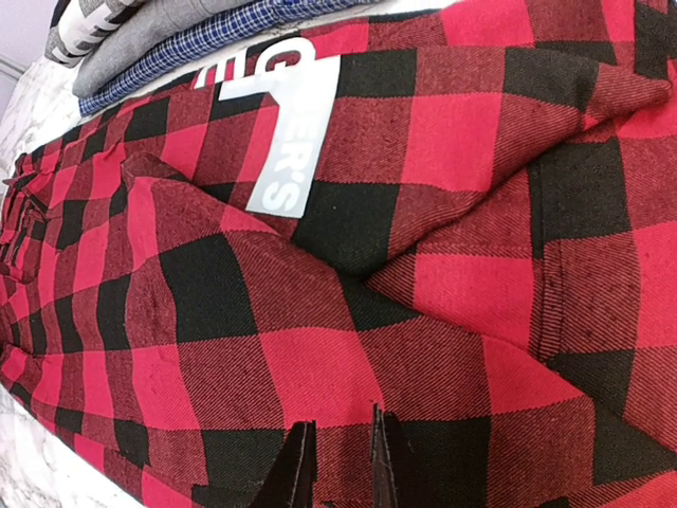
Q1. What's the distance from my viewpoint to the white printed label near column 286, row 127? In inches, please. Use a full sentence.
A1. The depth of the white printed label near column 286, row 127 is 6.0 inches.

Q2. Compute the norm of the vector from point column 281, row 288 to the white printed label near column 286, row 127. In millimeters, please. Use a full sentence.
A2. Point column 281, row 288 and the white printed label near column 286, row 127 sit about 75 millimeters from each other.

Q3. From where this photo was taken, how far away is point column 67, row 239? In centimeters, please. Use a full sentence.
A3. The distance from the camera to point column 67, row 239 is 22.2 centimeters.

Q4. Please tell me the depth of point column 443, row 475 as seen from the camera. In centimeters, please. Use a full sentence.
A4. Point column 443, row 475 appears at a camera distance of 9.6 centimeters.

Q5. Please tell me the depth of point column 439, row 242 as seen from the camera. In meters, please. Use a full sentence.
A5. The distance between the lens and point column 439, row 242 is 0.119 meters.

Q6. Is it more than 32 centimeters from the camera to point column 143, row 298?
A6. nope

